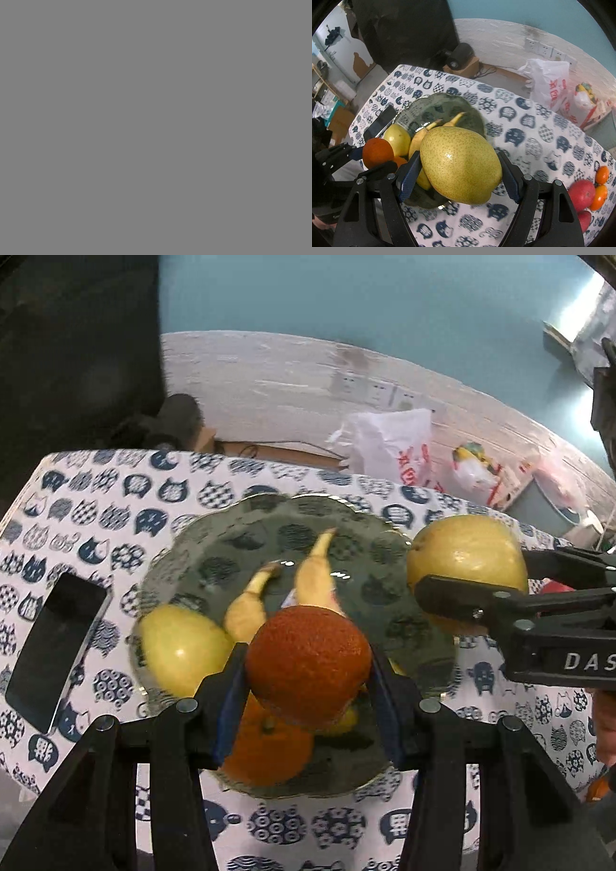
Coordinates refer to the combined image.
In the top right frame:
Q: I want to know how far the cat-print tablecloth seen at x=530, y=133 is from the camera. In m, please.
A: About 0.192 m
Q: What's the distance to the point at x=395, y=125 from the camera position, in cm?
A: About 23.7 cm
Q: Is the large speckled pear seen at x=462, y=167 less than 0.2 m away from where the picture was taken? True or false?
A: True
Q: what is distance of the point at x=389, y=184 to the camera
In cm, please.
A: About 6.3 cm
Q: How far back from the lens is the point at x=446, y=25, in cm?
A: About 58.4 cm
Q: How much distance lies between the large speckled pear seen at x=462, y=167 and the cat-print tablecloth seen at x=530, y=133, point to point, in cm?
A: About 17.6 cm
